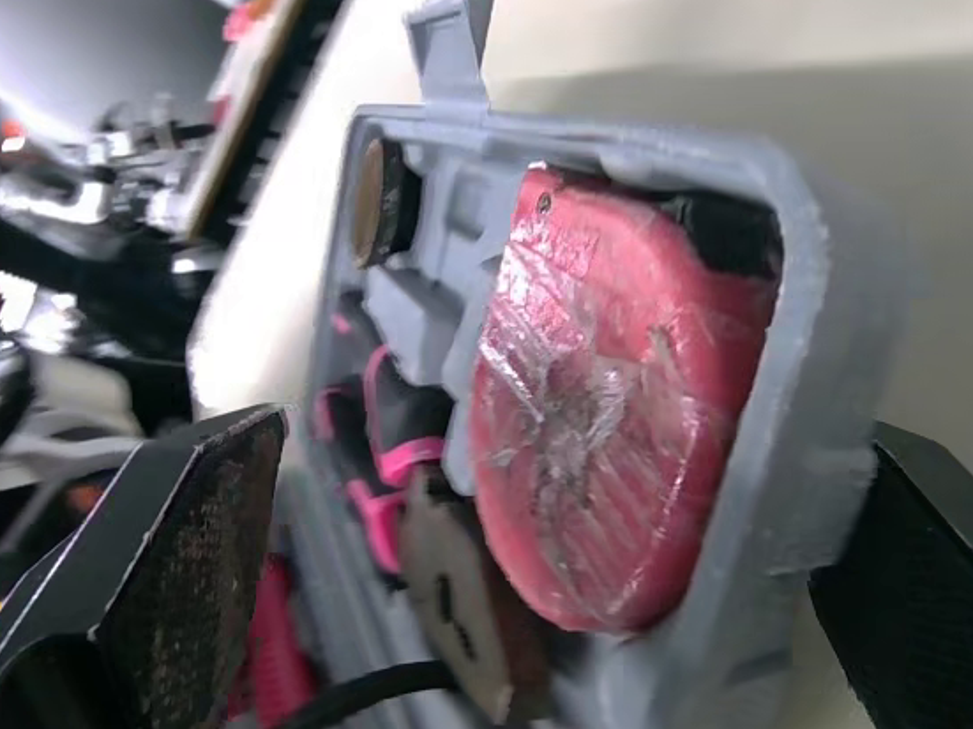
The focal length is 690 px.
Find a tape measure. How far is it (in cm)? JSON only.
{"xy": [611, 419], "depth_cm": 8.4}
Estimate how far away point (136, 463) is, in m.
0.072
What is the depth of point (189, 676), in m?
0.066
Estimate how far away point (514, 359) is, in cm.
10.8
